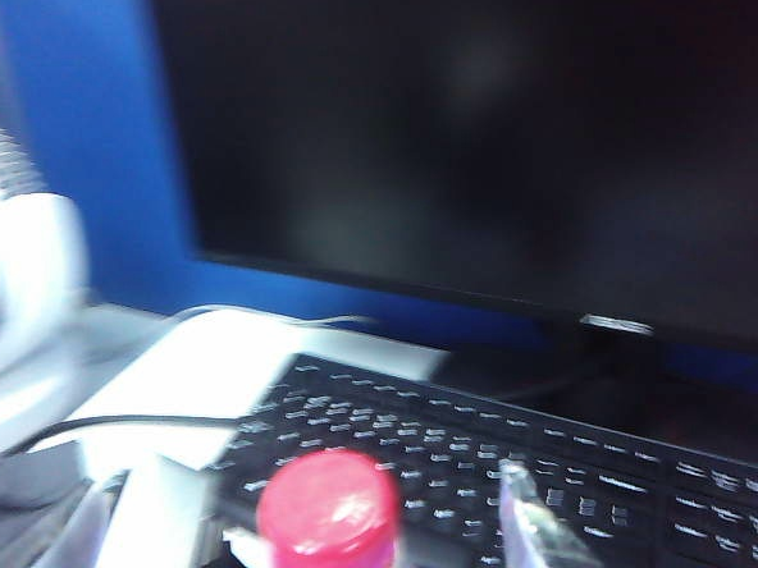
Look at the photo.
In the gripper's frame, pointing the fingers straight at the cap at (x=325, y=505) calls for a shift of 0.1 centimeters to the right and 4.5 centimeters down.
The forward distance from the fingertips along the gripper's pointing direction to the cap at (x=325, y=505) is 2.9 centimeters.
